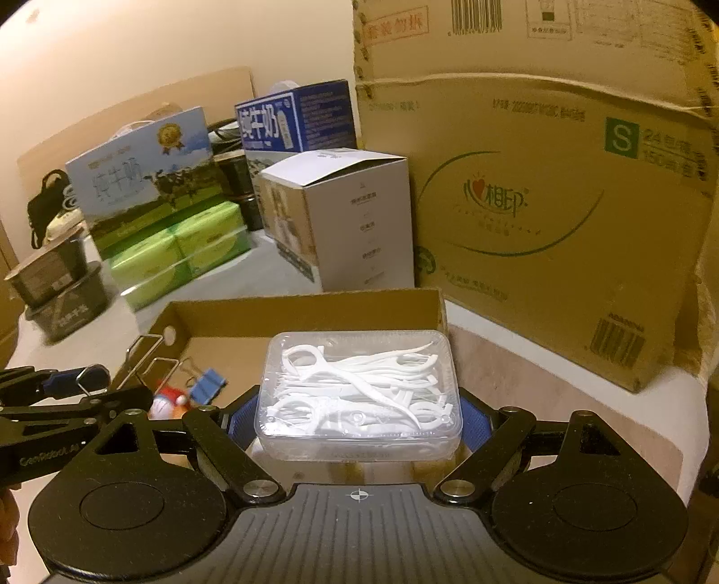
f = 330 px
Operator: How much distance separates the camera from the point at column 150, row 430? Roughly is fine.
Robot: Depth: 7 cm.
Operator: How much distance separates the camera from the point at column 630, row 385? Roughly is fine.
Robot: Depth: 25 cm.
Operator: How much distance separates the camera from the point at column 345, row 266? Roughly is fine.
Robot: Depth: 36 cm.
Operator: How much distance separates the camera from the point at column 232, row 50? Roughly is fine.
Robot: Depth: 132 cm.
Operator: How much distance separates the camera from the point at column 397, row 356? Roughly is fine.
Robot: Depth: 13 cm.
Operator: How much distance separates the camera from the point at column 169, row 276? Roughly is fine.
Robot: Depth: 51 cm.
